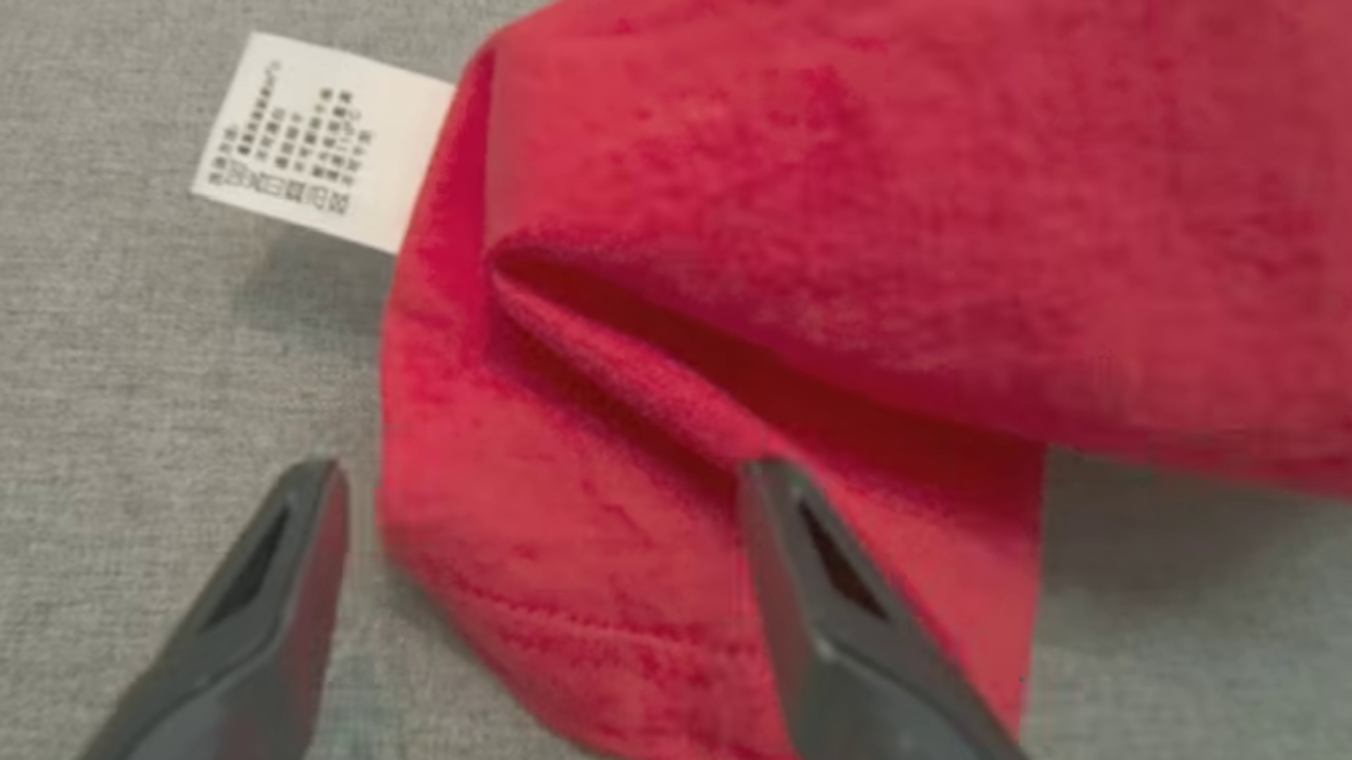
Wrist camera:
1. Suppose a robot must pull the small paper tag near (331,119), not push it, so it lines up with the image centre. Which side of the small paper tag near (331,119) should the gripper hold, left or right?
right
2. If a crop mistakenly cut the small paper tag near (331,119) out of the photo, which half was kept, right or left?
right
